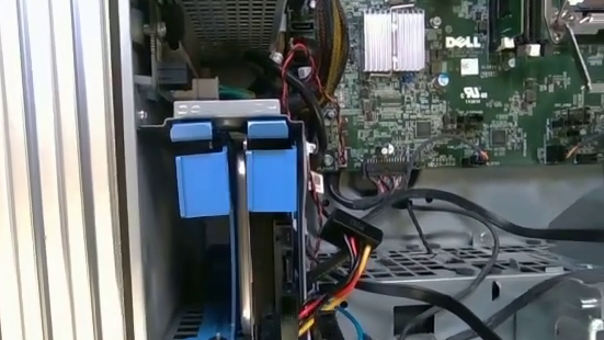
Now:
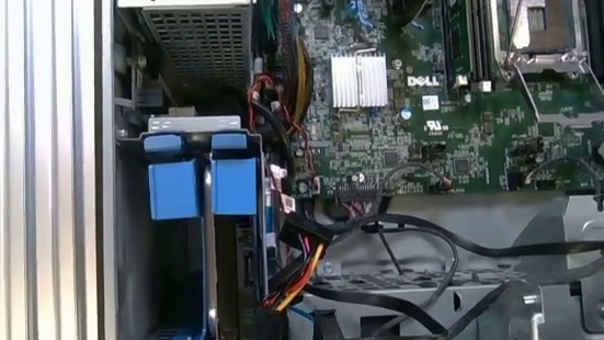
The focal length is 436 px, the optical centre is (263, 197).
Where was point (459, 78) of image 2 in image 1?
[505, 40]
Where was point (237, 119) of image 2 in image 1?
[276, 102]
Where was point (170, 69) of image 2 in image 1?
[190, 34]
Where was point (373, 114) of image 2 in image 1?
[406, 79]
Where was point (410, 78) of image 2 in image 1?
[449, 38]
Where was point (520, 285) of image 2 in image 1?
[576, 286]
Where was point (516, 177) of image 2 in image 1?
[557, 150]
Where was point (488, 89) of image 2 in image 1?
[536, 53]
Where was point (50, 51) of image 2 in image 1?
[47, 2]
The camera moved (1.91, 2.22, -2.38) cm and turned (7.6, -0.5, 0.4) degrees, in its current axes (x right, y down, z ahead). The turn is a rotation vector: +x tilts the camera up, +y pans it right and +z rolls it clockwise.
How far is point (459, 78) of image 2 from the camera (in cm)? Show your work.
In image 1: (505, 40)
Lens distortion: small
Corrected for the turn = (505, 40) rotated by (-7.6, 0.5, -0.4) degrees = (500, 101)
Disparity in x = 500 - 459 = 41 px
Pixels from centre = 500 - 263 = 237 px
Depth = (focal length * move right - pixels from centre * move ahead) / disparity = (436 * 1.91 - 237 * (-2.38)) / 41 = (832.76 - (-564.06)) / 41 = 1396.82 / 41 = 34.1 cm
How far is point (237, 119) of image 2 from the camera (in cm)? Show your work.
In image 1: (276, 102)
Lens distortion: small
Corrected for the turn = (276, 102) rotated by (-7.6, 0.5, -0.4) degrees = (279, 161)
Disparity in x = 279 - 237 = 42 px
Pixels from centre = 279 - 263 = 16 px
Depth = (focal length * move right - pixels from centre * move ahead) / disparity = (436 * 1.91 - 16 * (-2.38)) / 42 = (832.76 - (-38.08)) / 42 = 870.84 / 42 = 20.7 cm
